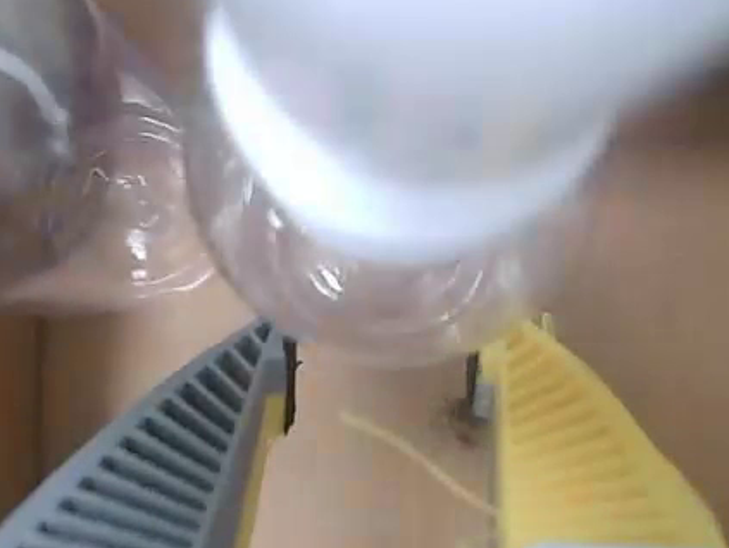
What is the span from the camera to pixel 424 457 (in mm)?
164

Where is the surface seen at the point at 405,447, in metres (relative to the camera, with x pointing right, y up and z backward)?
(0.009, -0.036, -0.164)

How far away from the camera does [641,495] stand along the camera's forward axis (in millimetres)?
89

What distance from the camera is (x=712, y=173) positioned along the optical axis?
0.163m

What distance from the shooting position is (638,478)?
9.2 cm

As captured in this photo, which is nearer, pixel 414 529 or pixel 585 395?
pixel 585 395

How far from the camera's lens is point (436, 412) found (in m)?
0.164

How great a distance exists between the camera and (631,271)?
0.535 feet

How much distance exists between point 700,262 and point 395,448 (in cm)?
7.4

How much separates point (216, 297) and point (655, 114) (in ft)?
0.331

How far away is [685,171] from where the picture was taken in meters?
0.163

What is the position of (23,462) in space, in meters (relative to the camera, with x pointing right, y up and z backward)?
(-0.067, -0.037, -0.159)

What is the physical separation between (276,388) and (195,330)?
5.5 centimetres

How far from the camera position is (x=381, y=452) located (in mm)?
164

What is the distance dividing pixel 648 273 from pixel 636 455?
7.6 cm

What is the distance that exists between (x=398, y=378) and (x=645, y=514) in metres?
0.082

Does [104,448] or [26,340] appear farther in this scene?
[26,340]

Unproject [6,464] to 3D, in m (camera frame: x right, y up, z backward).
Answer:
(-0.067, -0.035, -0.151)

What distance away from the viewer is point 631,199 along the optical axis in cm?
16.3
